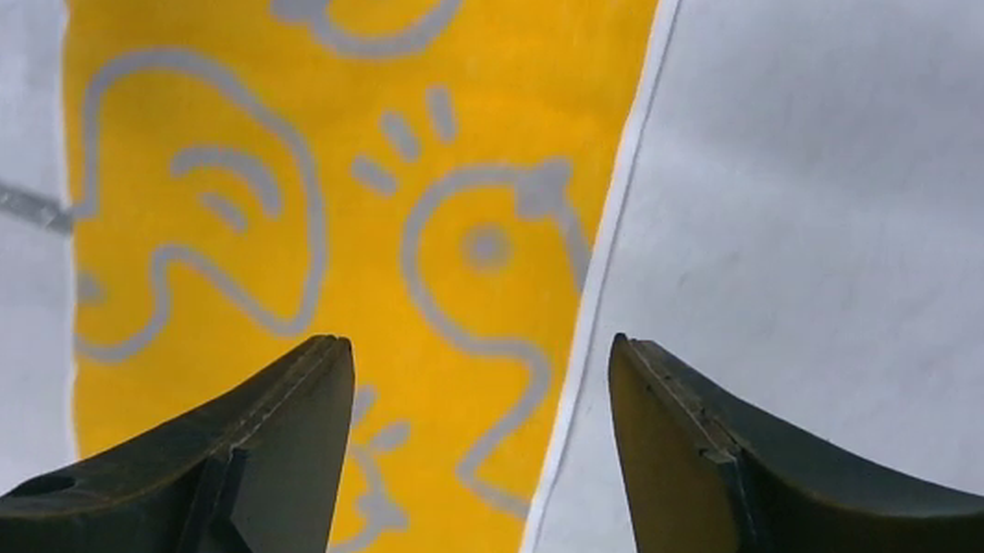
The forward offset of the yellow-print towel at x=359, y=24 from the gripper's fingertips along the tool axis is 15.3 cm.
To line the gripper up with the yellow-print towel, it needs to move 4.2 cm left.
